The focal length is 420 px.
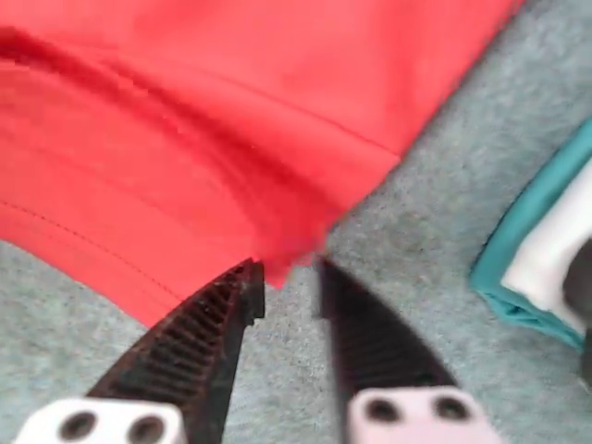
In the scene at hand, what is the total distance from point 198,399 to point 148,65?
93 millimetres

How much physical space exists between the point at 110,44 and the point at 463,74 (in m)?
0.103

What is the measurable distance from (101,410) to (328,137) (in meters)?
0.091

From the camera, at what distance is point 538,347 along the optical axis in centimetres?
17.1

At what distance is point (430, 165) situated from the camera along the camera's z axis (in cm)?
13.8

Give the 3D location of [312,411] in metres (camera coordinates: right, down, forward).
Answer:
(0.009, 0.087, 0.189)

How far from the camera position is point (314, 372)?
178mm

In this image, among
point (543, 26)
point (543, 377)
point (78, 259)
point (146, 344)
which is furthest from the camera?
point (543, 377)

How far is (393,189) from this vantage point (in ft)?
0.465

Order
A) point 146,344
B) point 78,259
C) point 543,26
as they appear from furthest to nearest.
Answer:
point 78,259, point 543,26, point 146,344

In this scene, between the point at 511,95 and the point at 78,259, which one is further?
the point at 78,259

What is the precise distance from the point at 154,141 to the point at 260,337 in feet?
0.286

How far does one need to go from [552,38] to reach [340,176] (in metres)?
0.072

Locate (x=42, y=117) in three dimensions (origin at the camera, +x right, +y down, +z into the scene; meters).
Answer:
(-0.078, -0.032, 0.132)

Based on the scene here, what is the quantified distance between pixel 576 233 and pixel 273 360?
0.120 m

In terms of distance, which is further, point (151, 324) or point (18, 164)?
point (151, 324)

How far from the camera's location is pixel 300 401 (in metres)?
0.186

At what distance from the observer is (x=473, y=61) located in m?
0.123

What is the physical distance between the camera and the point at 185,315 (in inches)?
4.13

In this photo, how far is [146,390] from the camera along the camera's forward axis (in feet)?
0.268

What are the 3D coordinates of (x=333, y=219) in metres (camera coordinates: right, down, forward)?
(0.014, 0.001, 0.144)

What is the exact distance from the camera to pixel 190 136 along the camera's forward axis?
0.132 metres

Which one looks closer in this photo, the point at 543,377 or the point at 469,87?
the point at 469,87
